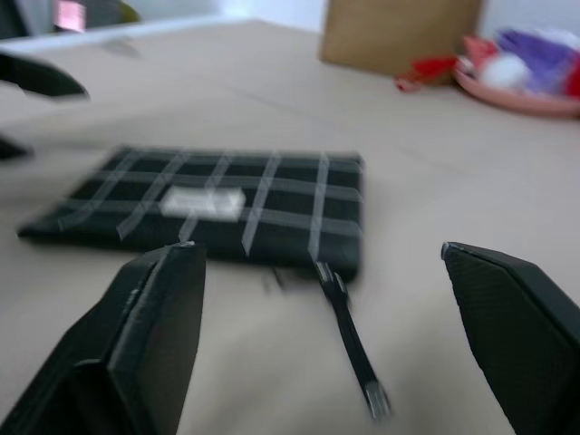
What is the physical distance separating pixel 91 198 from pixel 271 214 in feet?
0.408

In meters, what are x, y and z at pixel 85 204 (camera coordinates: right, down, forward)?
(-0.132, -0.008, 0.235)

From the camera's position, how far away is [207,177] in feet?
0.836

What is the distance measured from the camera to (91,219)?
222 millimetres

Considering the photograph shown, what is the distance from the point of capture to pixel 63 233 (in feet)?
0.712

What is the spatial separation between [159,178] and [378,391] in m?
0.196

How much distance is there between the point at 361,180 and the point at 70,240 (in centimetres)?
19.6

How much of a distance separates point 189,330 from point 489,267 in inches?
2.68

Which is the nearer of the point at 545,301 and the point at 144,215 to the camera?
the point at 545,301

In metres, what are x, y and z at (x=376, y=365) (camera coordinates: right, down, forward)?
(0.039, 0.064, 0.152)

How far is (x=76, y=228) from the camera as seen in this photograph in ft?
0.708

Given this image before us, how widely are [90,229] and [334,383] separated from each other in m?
0.166

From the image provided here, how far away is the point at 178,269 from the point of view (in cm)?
7.5

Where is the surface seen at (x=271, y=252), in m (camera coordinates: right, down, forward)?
(-0.008, 0.020, 0.202)

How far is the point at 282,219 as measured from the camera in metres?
0.219

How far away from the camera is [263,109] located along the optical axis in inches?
16.11

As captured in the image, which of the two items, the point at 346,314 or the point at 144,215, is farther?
the point at 144,215

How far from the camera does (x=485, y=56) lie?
47.9cm

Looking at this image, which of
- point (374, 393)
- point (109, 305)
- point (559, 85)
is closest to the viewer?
point (109, 305)

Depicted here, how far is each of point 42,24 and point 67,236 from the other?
3.066ft

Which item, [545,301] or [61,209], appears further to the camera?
[61,209]

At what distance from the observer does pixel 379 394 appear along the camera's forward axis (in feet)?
0.461

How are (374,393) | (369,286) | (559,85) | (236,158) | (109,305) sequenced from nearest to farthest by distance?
(109,305) < (374,393) < (369,286) < (236,158) < (559,85)
